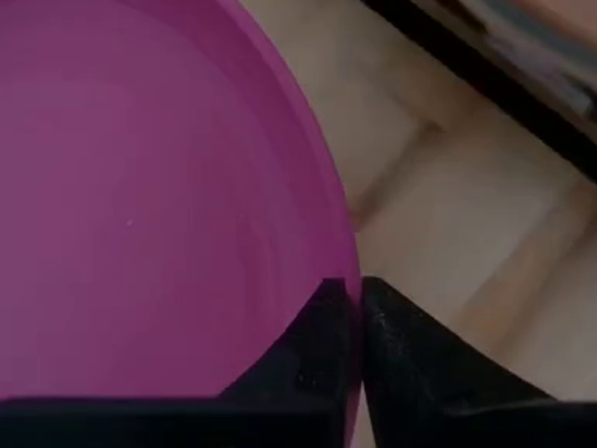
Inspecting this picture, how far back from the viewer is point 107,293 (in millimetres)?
139

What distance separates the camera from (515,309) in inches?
6.95

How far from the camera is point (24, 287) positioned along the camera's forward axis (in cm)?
14.3

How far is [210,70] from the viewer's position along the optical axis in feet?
0.421

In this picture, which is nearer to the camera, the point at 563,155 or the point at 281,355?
the point at 281,355

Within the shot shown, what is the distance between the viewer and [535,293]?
17.6 cm

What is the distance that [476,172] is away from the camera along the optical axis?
179 millimetres

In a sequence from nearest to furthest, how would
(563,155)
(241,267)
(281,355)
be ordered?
1. (281,355)
2. (241,267)
3. (563,155)

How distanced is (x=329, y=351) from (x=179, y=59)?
9.1 cm

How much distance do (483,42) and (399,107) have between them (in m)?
0.038

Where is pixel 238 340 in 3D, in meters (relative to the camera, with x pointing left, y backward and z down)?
(0.016, -0.131, 0.030)

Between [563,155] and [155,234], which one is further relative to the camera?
[563,155]

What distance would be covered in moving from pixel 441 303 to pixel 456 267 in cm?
1.4

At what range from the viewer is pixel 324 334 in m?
0.078

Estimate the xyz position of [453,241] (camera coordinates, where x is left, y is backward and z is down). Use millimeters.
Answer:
(-56, -179, 6)

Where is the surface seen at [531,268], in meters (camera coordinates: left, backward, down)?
(-0.083, -0.176, 0.016)

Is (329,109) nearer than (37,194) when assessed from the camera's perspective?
No

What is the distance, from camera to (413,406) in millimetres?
66

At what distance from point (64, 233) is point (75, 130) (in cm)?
2.8

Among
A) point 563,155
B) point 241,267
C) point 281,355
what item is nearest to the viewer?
point 281,355

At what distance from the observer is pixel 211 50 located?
0.127 metres

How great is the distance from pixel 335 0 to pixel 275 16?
0.92 inches

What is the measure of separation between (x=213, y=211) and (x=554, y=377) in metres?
0.134
